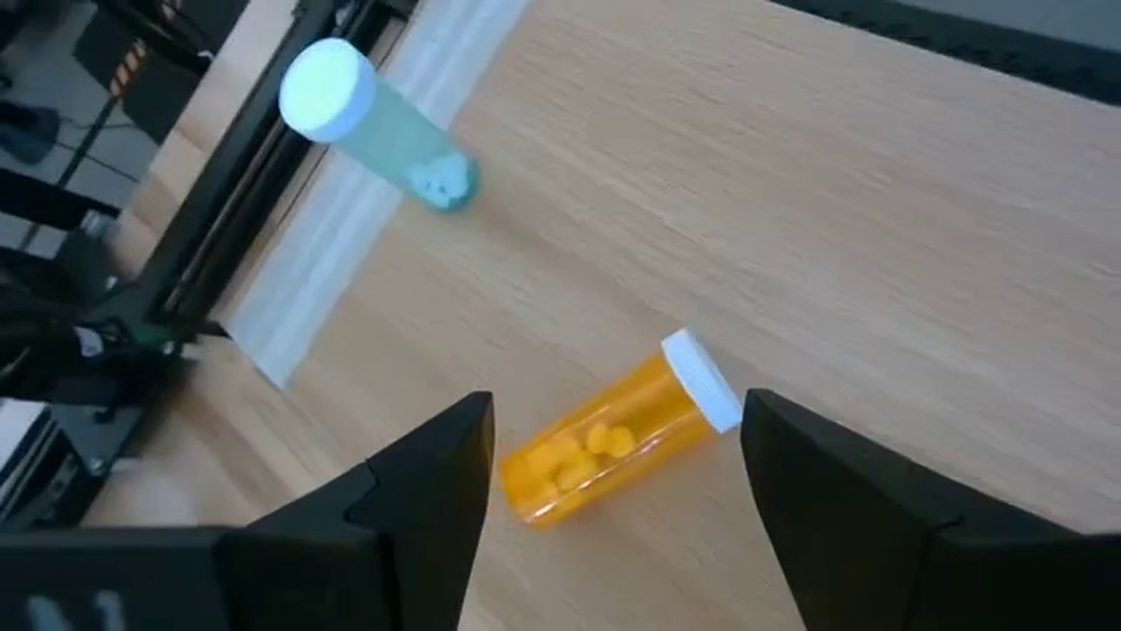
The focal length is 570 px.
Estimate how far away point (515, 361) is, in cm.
17.5
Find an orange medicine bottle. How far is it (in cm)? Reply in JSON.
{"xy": [617, 435], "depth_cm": 14.4}
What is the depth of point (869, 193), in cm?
14.5
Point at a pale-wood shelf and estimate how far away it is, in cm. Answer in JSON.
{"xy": [911, 228], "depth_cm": 14.0}
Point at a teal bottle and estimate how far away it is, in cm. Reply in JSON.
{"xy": [373, 116], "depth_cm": 15.0}
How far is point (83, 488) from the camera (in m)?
0.450
